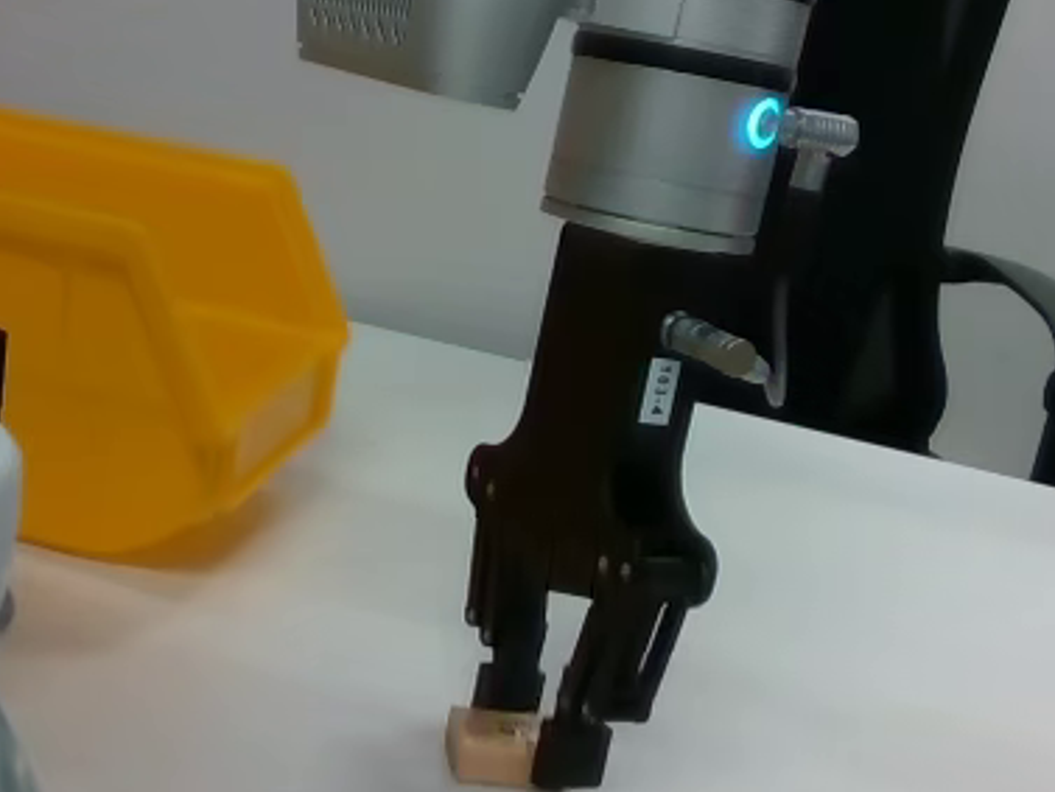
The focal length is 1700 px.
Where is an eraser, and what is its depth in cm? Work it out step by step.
Position in the image: (488, 745)
Edges: (447, 744), (534, 752)
Size in pixels = √((534 - 447)² + (752 - 744)²) = 87 px
Physical size ≈ 2.4 cm
Depth = focal length · physical size / size in pixels = 1700 · 2.4 / 87 = 46.9 cm
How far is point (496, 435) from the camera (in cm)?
74.6
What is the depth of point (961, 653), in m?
0.59
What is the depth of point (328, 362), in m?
0.63
